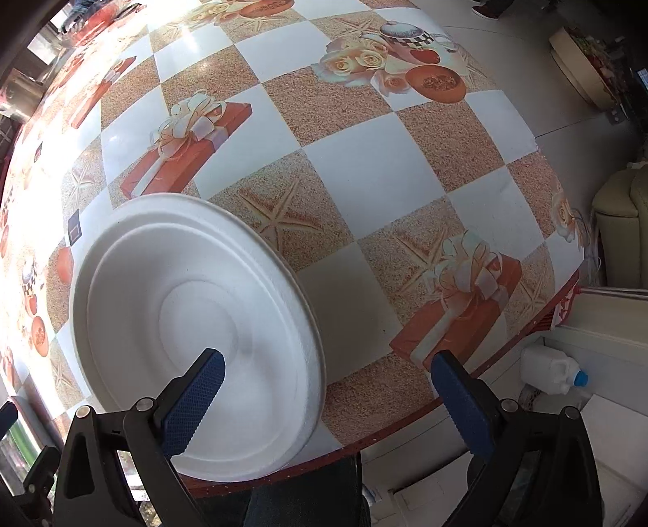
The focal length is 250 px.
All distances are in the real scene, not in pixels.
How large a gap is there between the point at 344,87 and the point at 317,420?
18.8 centimetres

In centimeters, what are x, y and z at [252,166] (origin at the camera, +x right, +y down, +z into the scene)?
(-4.1, -5.6, 13.7)

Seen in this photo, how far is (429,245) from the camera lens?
0.455ft

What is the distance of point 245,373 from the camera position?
12.6cm

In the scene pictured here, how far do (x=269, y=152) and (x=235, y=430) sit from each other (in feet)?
0.507

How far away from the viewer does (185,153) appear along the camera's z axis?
0.135 m

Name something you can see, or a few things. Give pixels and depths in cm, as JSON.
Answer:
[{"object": "table", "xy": [366, 195], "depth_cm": 13.9}]

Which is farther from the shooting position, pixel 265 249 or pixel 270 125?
pixel 270 125

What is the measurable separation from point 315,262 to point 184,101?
0.151m

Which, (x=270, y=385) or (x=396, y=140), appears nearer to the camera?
(x=270, y=385)

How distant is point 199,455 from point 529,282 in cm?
23.2

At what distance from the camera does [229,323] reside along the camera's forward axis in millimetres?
130

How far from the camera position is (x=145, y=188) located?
0.435 ft

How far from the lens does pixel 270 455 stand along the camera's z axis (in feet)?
0.278

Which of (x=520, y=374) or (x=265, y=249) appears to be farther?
(x=520, y=374)

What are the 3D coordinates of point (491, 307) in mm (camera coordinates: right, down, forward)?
(107, 27, 136)

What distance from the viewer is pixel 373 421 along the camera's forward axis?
0.131 m

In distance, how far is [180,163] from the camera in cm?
13.4
